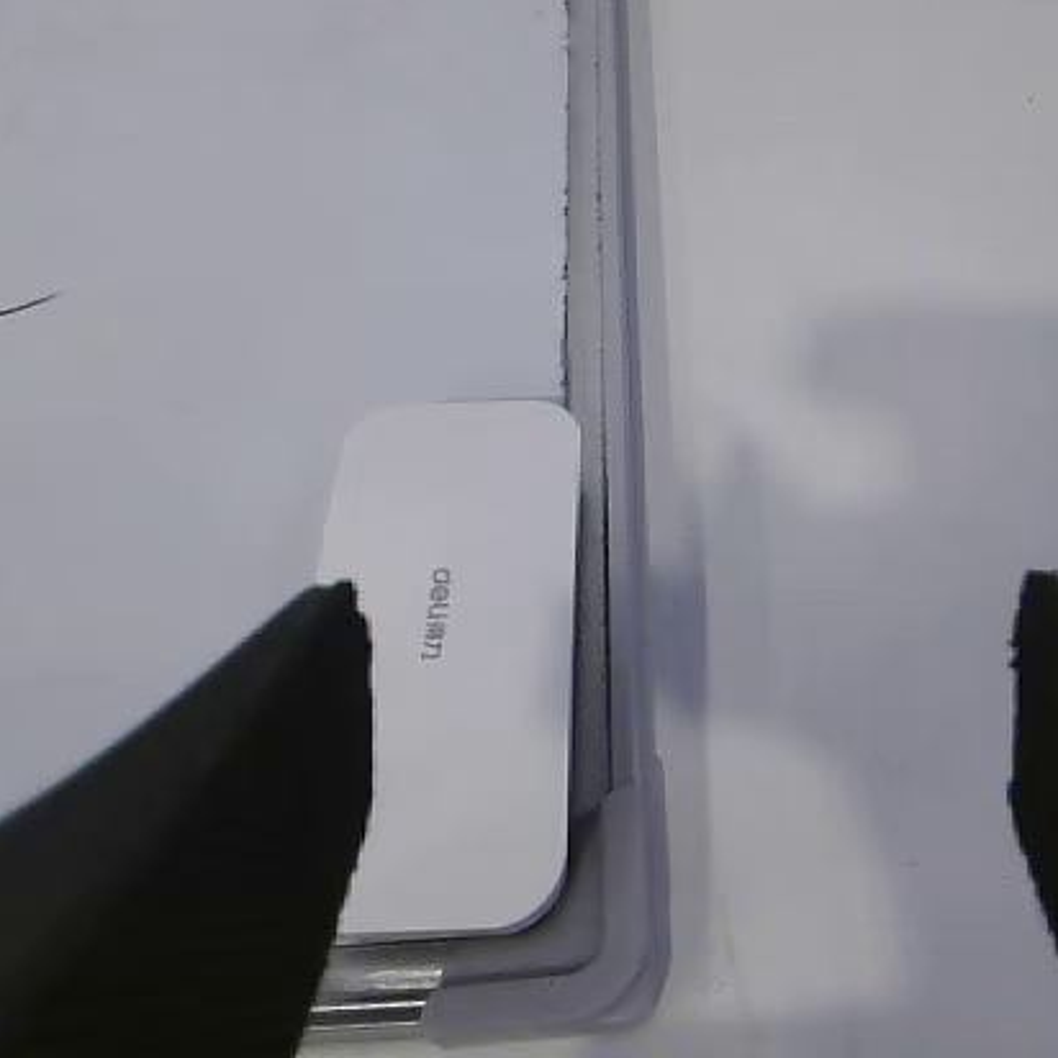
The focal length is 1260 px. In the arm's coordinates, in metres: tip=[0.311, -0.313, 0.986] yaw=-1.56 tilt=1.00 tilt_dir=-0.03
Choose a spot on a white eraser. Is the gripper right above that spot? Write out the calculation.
White eraser: pixel (468, 648)
Where the gripper would land: (621, 962)
Error right in the image ≈ -0.035 m
Error up in the image ≈ 0.061 m
Image right, in the arm's axes = (cos(yaw), sin(yaw)) = (cos(-1.56), sin(-1.56)) = (0.011, -1.000)
Image up, in the arm's axes = (-sin(yaw), cos(yaw)) = (1.000, 0.011)
Move = error right × image right + error up × image up = -0.035 × (0.011, -1.000) + 0.061 × (1.000, 0.011) = (0.061, 0.036) m
Goal = tip + move = (0.311, -0.313) + (0.061, 0.036) = (0.372, -0.277) m
Length of the move = √(0.061² + 0.036²) = 0.071 m
Lined up (within 0.02 m)? 0.071 ≥ 0.02, so no
